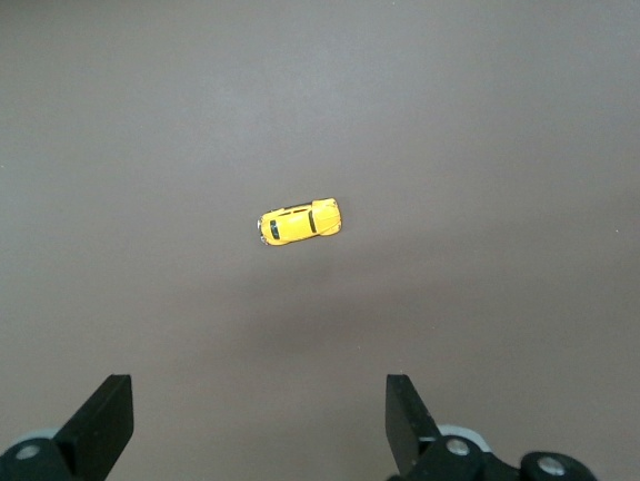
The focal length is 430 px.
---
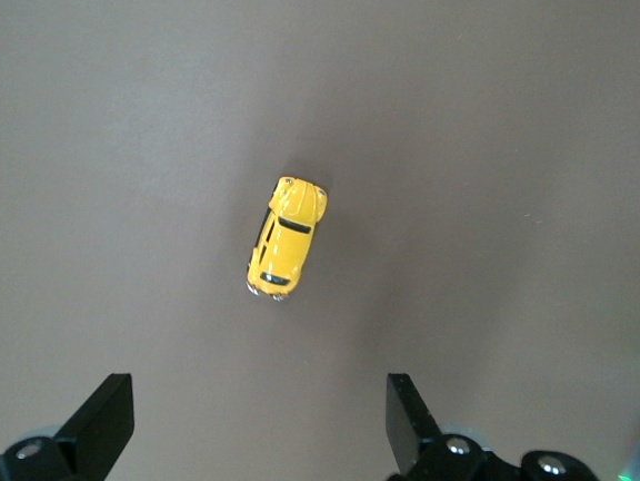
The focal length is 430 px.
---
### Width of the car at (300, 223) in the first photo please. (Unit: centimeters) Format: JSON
{"value_cm": 4.3}

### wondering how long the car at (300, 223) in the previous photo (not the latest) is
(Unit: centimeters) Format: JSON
{"value_cm": 10.6}

